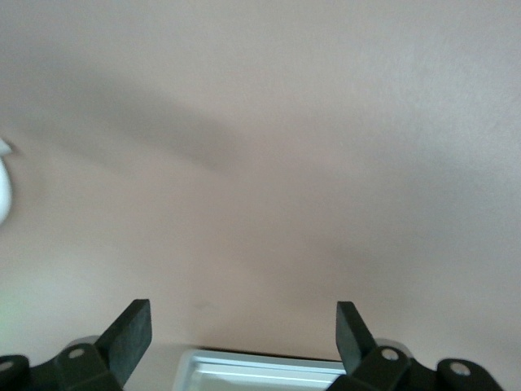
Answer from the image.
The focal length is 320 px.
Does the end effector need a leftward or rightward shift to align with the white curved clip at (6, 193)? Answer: left
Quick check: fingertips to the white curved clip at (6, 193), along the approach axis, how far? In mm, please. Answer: 161
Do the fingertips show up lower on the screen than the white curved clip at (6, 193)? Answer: yes
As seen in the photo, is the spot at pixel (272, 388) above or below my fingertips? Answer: below
